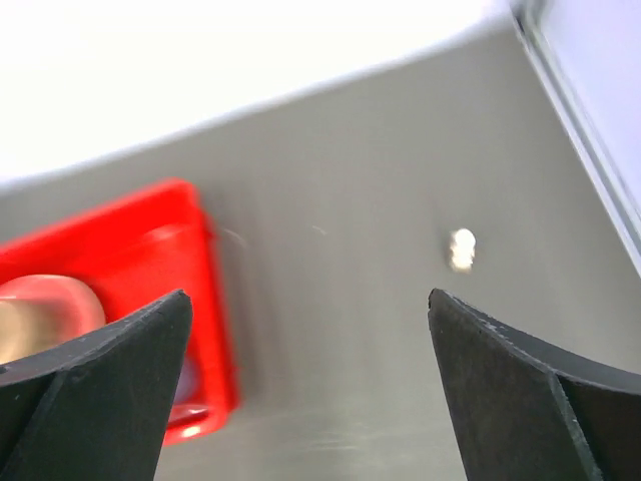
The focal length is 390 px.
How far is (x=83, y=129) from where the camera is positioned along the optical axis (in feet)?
1.984

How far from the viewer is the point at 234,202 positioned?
21.16 inches

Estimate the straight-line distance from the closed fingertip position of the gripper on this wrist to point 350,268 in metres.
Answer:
0.324

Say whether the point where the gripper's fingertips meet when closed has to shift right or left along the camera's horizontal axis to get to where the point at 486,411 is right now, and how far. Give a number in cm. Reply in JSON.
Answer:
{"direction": "right", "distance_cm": 4.6}

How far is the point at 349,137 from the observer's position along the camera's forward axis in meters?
0.528

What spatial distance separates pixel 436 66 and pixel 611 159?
0.801ft

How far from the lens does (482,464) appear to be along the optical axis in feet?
0.333

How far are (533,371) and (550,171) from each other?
44.8 centimetres

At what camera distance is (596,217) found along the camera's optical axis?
42.4 centimetres

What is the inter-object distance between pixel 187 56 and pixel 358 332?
42.4 cm

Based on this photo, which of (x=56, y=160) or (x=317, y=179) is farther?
(x=56, y=160)

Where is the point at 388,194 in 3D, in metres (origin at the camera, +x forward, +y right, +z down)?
(0.489, 0.084, -0.061)

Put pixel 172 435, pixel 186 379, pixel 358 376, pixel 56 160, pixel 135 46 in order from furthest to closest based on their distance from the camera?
pixel 56 160 → pixel 135 46 → pixel 186 379 → pixel 358 376 → pixel 172 435

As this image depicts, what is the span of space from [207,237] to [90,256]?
199 mm

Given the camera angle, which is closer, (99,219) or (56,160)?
(99,219)

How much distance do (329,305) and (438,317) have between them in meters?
0.329

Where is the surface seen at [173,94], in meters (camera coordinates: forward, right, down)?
(0.579, -0.218, -0.221)

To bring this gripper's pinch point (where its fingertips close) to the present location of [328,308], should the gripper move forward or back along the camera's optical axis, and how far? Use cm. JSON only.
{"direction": "forward", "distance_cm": 31.3}

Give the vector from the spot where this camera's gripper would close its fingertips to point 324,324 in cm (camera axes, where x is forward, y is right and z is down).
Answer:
(30.8, 0.8, 7.3)

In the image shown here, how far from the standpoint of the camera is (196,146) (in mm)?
585

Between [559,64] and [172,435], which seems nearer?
[172,435]

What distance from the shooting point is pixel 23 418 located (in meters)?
0.063

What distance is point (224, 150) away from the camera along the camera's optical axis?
57.0cm

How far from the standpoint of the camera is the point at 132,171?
599 mm

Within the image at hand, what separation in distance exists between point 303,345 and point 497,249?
0.245 meters

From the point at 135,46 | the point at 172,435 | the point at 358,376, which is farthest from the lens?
the point at 135,46

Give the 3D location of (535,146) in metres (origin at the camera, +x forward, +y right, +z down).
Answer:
(0.465, 0.257, -0.116)
